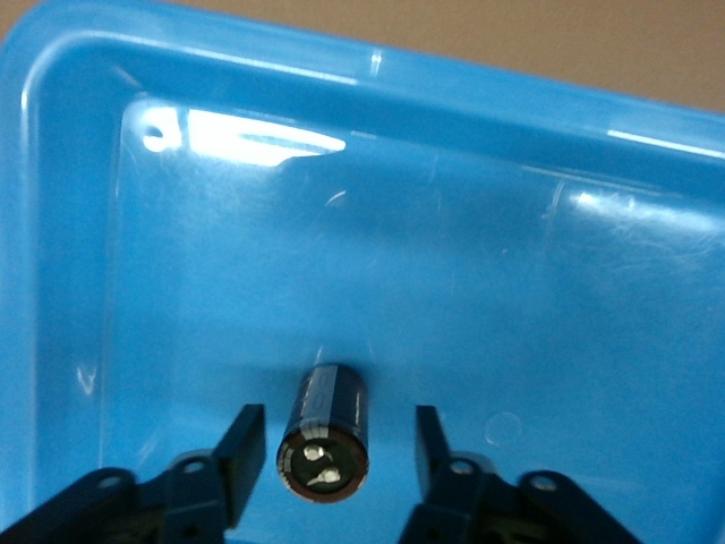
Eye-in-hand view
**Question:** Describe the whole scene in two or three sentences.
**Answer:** A glossy blue plastic tray with rounded corners fills most of the view, with bright light reflecting off its surface. A small dark cylinder with a lighter stripe and two metal terminals on its end lies inside it, with a black gripper finger on either side. A plain brown surface is visible beyond the tray's edge.

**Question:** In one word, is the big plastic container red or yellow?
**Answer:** Blue

**Question:** What translation, sideways and vertical only, points the jaws at the capacitor near (325,424)?
**Answer:** 0.2cm to the left, 1.8cm up

**Question:** Is the blue tray near (68,227) leftwards compared to the claw?
**Answer:** yes

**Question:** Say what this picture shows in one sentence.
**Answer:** A dark cylindrical capacitor with two metal terminals lies in a shiny blue plastic tray, between the black fingers of a gripper.

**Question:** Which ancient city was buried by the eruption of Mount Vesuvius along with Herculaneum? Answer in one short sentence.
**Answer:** Pompeii was buried by the eruption in AD 79.

